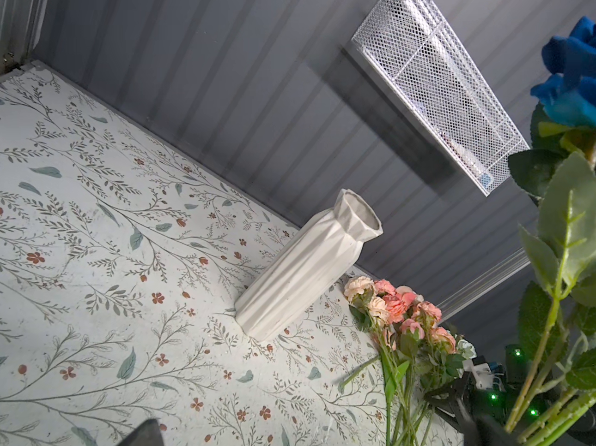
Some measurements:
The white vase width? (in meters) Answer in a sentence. Edge to edge, the white vase spans 0.075 metres.
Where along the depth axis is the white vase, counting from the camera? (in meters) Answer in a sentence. From the viewpoint of this photo, the white vase is 0.378 metres away.
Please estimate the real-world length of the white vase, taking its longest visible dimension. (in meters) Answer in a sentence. The physical length of the white vase comes to roughly 0.243 metres.
